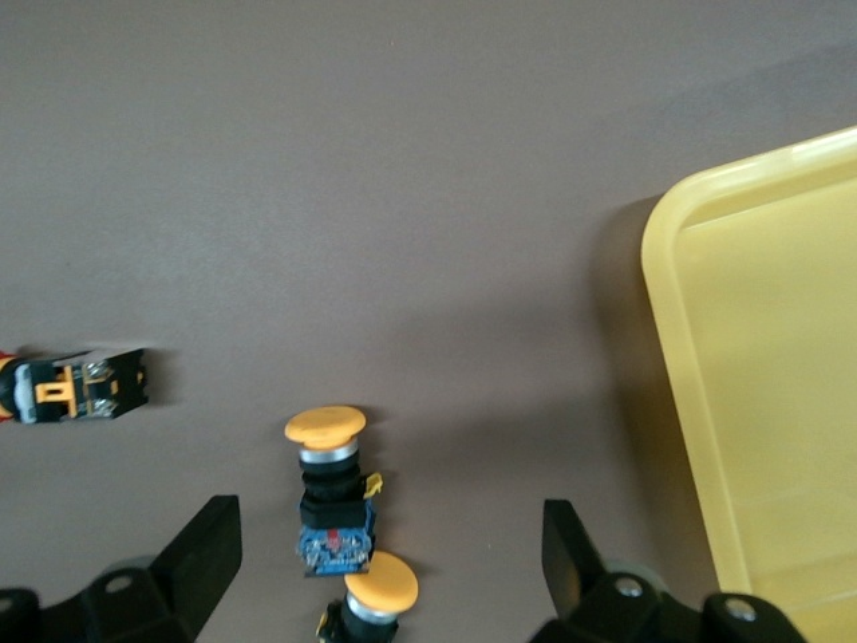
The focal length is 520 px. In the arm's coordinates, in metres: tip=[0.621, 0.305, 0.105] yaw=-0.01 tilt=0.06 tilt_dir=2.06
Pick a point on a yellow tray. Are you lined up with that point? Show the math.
Yellow tray: pixel (751, 241)
Going straight down, the gripper lands at: (415, 423)
Error right in the picture ≈ 0.172 m
Error up in the picture ≈ 0.093 m
Picture right, in the arm's axes = (cos(yaw), sin(yaw)) = (cos(-0.01), sin(-0.01)) = (1.000, -0.010)
Picture up, in the arm's axes = (-sin(yaw), cos(yaw)) = (0.010, 1.000)
Move = error right × picture right + error up × picture up = 0.172 × (1.000, -0.010) + 0.093 × (0.010, 1.000) = (0.173, 0.091) m
Target = tip + move = (0.621, 0.305) + (0.173, 0.091) = (0.794, 0.396) m
Length of the move = √(0.173² + 0.091²) = 0.195 m
Lined up (within 0.02 m)? 0.195 ≥ 0.02, so no
